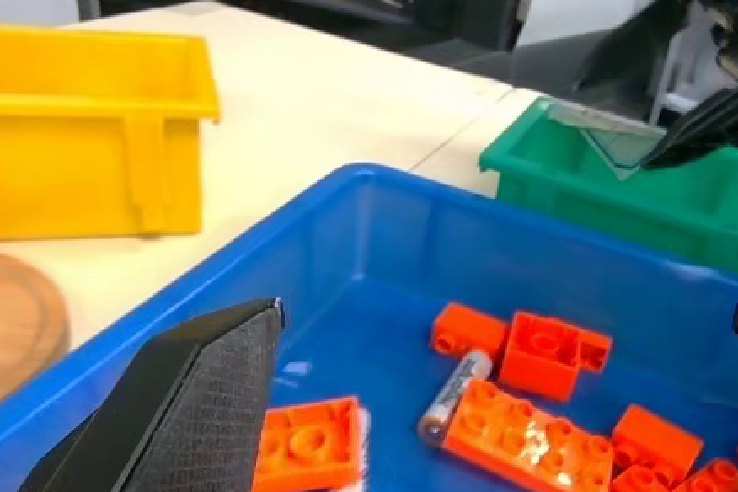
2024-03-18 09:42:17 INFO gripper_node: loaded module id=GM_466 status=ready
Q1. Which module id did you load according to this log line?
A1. GM_466

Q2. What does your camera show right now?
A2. I see a blue bin holding orange toy bricks and a battery, with a yellow bin and a green bin on the table behind it.

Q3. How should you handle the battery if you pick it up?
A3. I should grip it gently around its sides so I don't crush or puncture it.

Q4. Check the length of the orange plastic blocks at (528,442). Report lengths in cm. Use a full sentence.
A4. The true length of the orange plastic blocks at (528,442), not its pixel size, is 5.9 centimeters.

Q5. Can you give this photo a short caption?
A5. Toy bricks in a plastic bin

